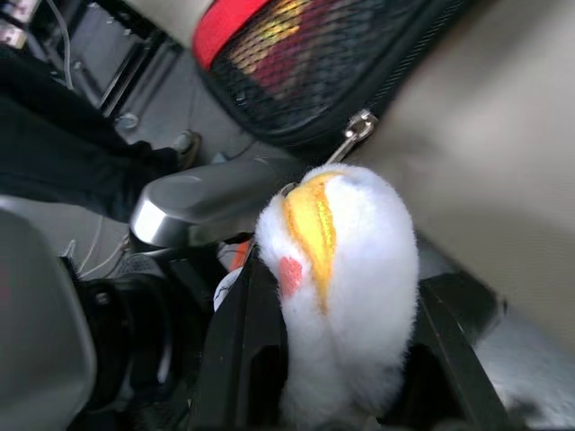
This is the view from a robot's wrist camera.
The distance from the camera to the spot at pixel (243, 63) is 15.4 cm.
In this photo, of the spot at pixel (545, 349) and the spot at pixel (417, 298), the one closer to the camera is the spot at pixel (417, 298).
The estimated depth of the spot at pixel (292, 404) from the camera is 6.2 cm.
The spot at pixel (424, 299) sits 6.7 cm from the camera.
